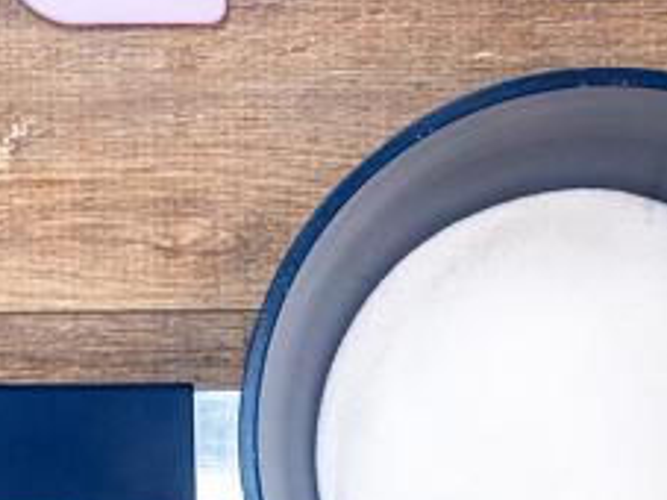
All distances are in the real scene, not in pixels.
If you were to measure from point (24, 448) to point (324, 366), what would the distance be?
0.09 meters

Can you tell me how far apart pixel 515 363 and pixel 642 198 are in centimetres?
6

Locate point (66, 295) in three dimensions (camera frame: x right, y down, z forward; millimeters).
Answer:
(-84, 14, 607)

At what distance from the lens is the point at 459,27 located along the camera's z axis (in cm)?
61

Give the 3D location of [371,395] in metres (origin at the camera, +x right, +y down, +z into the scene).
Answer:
(0.01, 0.04, 0.56)

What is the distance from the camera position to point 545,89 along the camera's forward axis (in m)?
0.49

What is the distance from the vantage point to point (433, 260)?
565mm

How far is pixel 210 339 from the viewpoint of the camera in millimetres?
603

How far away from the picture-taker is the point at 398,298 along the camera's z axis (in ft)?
1.86

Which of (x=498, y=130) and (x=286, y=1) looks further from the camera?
(x=286, y=1)

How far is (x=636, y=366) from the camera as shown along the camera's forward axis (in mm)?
559

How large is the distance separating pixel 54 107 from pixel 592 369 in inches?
7.4

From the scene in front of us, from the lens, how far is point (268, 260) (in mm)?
605

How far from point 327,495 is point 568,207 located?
0.36 feet

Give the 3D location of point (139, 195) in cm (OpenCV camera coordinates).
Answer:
(-6, -2, 61)

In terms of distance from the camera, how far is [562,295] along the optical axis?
22.2 inches

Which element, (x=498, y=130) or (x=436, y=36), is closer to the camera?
(x=498, y=130)

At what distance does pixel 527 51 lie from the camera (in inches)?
24.0

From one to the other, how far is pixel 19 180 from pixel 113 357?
6 cm

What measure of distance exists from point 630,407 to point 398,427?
2.6 inches
